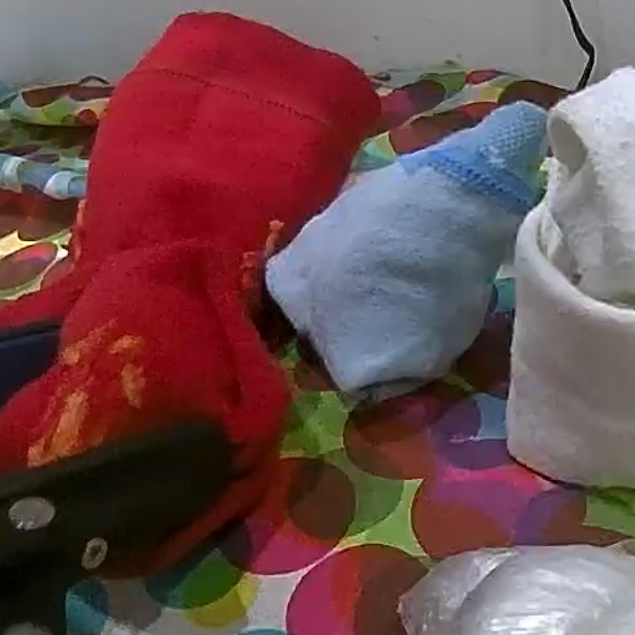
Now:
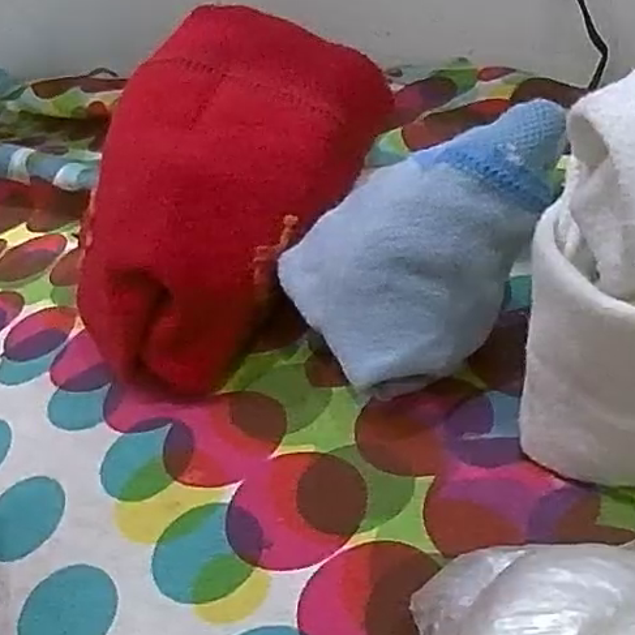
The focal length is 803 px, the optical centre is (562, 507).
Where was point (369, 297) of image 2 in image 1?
[356, 302]
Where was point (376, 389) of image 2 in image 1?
[364, 392]
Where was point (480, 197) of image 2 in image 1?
[463, 200]
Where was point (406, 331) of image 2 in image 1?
[393, 335]
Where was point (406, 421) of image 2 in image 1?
[395, 424]
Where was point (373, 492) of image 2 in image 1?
[362, 495]
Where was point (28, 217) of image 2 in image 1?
[19, 225]
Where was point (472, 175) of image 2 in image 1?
[455, 178]
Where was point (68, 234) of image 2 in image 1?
[58, 243]
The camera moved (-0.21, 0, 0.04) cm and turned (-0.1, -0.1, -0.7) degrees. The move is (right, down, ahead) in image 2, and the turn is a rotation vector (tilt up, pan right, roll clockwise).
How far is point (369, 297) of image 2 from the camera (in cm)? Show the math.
In image 1: (356, 302)
Lens distortion: too large to triangulate
Depth ≈ 15.1 cm
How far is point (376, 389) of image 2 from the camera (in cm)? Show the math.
In image 1: (364, 392)
Lens distortion: small
Corrected for the turn = (364, 392) rotated by (0.1, 0.1, 0.7) degrees = (367, 388)
Disparity in x = 367 − 376 = -9 px, too small to triangulate
Depth ≈ 16.0 cm
